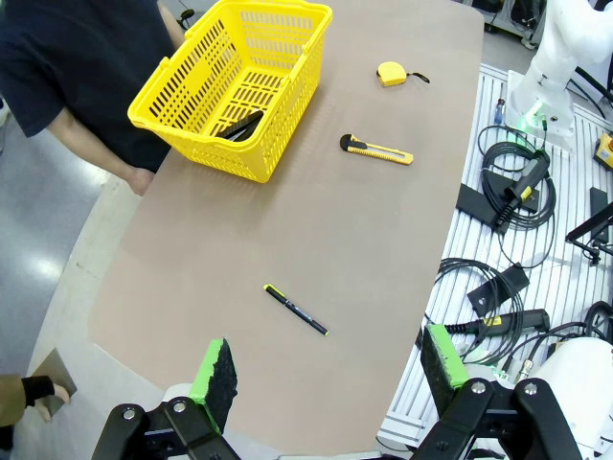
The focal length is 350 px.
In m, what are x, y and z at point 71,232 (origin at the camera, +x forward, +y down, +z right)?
(1.723, 0.002, -1.373)

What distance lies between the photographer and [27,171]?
6.532 ft

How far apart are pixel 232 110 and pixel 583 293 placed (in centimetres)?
93.7

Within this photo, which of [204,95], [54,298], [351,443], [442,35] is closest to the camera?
[351,443]

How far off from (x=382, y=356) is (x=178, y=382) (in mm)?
357

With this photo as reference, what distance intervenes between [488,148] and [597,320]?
51.8 centimetres

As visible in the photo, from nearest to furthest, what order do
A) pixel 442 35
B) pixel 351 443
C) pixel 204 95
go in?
1. pixel 351 443
2. pixel 204 95
3. pixel 442 35

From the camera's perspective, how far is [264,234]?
0.622 m

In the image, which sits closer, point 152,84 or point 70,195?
point 152,84

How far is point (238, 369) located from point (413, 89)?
2.185ft

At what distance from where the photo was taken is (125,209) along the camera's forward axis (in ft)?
5.610

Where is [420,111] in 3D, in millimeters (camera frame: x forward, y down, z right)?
(675, -254, 243)

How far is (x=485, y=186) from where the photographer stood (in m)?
0.743

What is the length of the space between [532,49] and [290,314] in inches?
98.34

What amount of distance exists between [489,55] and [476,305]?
1.957m

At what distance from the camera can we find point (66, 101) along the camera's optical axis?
601 mm

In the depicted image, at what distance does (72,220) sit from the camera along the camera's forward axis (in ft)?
5.738

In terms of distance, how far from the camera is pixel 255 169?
0.570m

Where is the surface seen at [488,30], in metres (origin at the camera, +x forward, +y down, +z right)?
(1.910, -1.422, 1.293)

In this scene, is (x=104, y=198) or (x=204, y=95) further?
(x=104, y=198)

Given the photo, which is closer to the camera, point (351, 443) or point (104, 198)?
point (351, 443)

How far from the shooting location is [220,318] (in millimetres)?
580

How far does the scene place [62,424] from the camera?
1.347 m
